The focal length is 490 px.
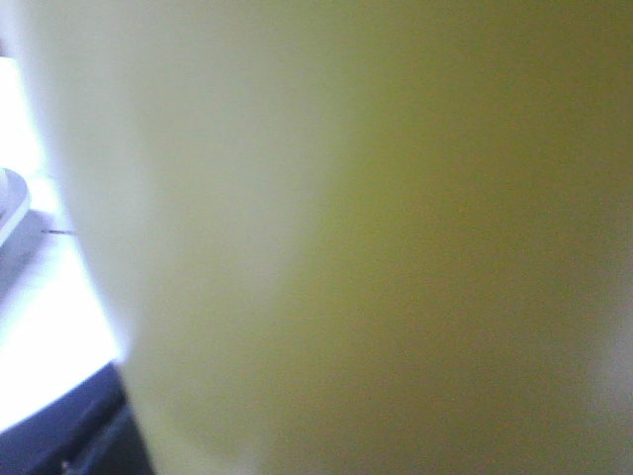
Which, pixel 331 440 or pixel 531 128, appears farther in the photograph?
pixel 331 440

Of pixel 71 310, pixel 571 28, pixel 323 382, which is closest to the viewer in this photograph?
pixel 571 28

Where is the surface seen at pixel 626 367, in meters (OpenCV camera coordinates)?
(0.037, 0.017, 0.058)

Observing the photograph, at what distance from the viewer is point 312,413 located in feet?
0.214

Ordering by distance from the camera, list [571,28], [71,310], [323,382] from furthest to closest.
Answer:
[71,310] > [323,382] > [571,28]

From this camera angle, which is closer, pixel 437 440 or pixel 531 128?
pixel 531 128

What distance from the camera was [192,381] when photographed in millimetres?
69

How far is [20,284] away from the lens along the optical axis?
0.567 ft

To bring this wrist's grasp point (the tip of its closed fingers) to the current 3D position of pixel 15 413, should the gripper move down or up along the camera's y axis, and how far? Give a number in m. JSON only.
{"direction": "down", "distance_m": 0.021}

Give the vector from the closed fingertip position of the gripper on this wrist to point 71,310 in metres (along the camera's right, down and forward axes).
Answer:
(-0.085, -0.003, 0.050)

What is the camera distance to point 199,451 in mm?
78

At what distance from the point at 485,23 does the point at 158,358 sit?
59 mm

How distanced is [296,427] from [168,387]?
0.066ft

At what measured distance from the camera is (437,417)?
0.206 feet

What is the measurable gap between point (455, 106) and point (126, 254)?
1.68 inches

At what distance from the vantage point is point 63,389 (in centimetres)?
14.5

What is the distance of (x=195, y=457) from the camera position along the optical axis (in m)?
0.080

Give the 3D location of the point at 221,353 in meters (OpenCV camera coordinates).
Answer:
(-0.012, 0.017, 0.064)

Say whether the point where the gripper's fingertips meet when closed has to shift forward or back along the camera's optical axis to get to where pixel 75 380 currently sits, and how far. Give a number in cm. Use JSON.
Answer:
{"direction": "forward", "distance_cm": 3.1}

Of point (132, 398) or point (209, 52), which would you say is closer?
point (209, 52)

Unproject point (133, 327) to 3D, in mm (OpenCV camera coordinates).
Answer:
(-25, 14, 69)

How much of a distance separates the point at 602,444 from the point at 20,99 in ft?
0.993

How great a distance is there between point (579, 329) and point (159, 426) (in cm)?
6.4

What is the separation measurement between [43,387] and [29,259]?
0.188ft

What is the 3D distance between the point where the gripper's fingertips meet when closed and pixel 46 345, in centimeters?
9.6

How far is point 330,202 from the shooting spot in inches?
2.03

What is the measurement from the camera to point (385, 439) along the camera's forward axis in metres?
0.066
